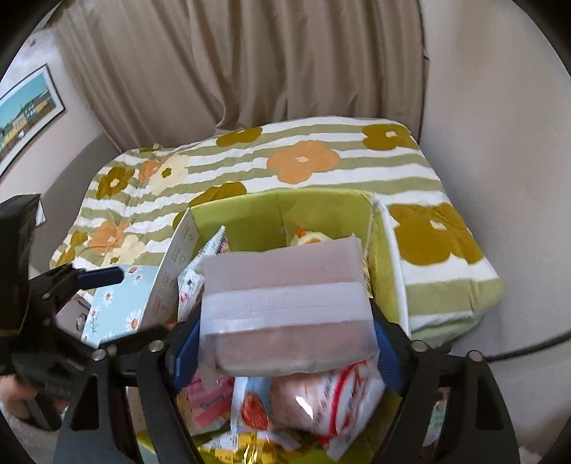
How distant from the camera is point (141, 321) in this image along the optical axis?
189mm

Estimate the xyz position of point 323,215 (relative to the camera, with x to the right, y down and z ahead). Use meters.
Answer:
(0.050, -0.036, 0.280)

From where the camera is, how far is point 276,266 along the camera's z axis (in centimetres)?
10.7

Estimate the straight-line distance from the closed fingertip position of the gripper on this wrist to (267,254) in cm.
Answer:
3.7

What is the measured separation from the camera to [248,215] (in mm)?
291

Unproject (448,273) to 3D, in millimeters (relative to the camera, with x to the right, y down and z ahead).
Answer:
(357, 64, 379)

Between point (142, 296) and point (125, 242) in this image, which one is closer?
point (142, 296)

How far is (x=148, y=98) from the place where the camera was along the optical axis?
1.040 metres

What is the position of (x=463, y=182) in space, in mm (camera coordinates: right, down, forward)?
(723, -249, 645)

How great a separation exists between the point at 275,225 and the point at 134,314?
342mm

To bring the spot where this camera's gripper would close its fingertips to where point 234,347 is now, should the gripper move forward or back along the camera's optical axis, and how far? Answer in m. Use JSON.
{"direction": "back", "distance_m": 0.043}

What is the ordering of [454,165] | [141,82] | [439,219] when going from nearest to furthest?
1. [439,219]
2. [454,165]
3. [141,82]

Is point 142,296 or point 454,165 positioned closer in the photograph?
point 142,296

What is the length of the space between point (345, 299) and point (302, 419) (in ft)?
0.280

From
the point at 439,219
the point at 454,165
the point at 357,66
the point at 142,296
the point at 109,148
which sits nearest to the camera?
the point at 142,296

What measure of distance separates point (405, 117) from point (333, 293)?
1.298m

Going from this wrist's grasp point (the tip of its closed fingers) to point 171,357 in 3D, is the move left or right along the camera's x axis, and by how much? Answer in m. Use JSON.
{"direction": "left", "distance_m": 0.045}

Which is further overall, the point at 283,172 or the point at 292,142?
the point at 292,142

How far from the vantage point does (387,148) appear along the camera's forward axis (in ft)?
2.501

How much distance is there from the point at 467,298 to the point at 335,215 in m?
0.367

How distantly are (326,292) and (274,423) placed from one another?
0.105 metres

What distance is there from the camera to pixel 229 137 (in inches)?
42.16

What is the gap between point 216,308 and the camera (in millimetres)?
95

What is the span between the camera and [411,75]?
72.6cm

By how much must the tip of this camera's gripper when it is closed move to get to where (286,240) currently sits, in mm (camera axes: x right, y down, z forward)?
(0, -41, 192)

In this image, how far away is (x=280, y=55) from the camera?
2.793 ft

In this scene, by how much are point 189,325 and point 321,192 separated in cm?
21.7
